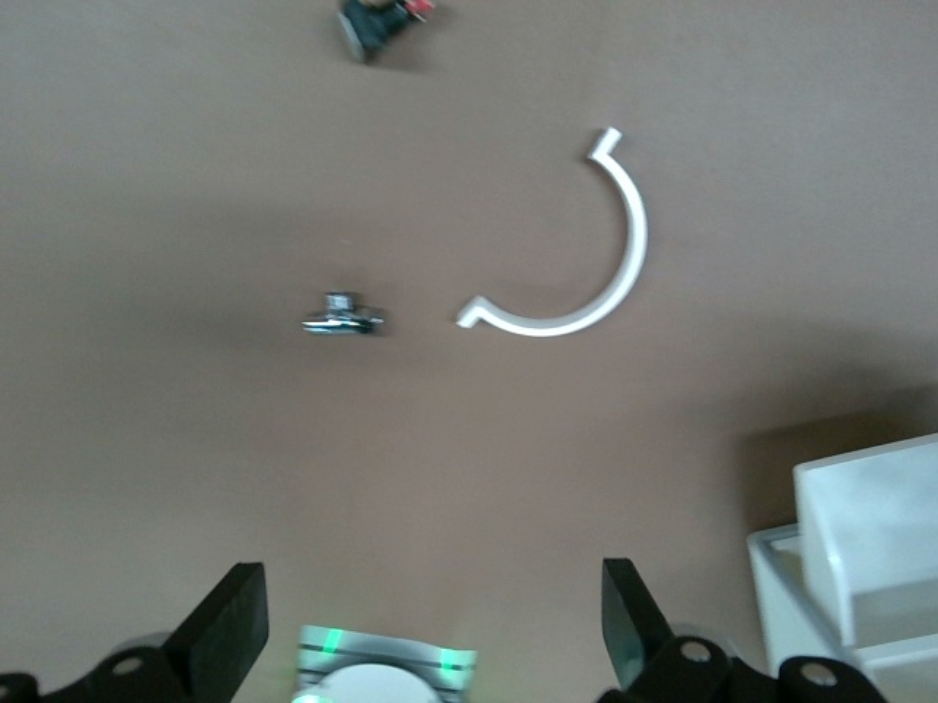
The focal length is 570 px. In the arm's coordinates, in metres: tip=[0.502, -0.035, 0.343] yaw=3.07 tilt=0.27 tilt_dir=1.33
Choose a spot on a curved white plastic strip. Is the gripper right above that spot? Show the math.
Curved white plastic strip: pixel (479, 308)
Going straight down, the gripper lands at: (480, 289)
Error right in the picture ≈ 0.000 m
Error up in the picture ≈ -0.012 m
Picture right, in the arm's axes = (cos(yaw), sin(yaw)) = (cos(3.07), sin(3.07)) = (-0.997, 0.072)
Picture up, in the arm's axes = (-sin(yaw), cos(yaw)) = (-0.072, -0.997)
Move = error right * picture right + error up * picture up = 0.000 * (-0.997, 0.072) + (-0.012) * (-0.072, -0.997) = (0.001, 0.012) m
Target = tip + move = (0.502, -0.035) + (0.001, 0.012) = (0.503, -0.023) m
Length of the move = sqrt(0.001^2 + 0.012^2) = 0.012 m
Lined up (within 0.02 m)? 0.012 < 0.02, so yes
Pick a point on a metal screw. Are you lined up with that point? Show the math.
Metal screw: pixel (815, 672)
Going straight down, the gripper lands at: (480, 289)
Error right in the picture ≈ 0.071 m
Error up in the picture ≈ 0.032 m (measured in the arm's xy plane; from this camera angle, the point appears below the landing spot)
Picture right, in the arm's axes = (cos(yaw), sin(yaw)) = (cos(3.07), sin(3.07)) = (-0.997, 0.072)
Picture up, in the arm's axes = (-sin(yaw), cos(yaw)) = (-0.072, -0.997)
Move = error right * picture right + error up * picture up = 0.071 * (-0.997, 0.072) + 0.032 * (-0.072, -0.997) = (-0.073, -0.027) m
Target = tip + move = (0.502, -0.035) + (-0.073, -0.027) = (0.429, -0.062) m
Length of the move = sqrt((-0.073)^2 + (-0.027)^2) = 0.078 m
Lined up (within 0.02 m)? 0.078 >= 0.02, so no
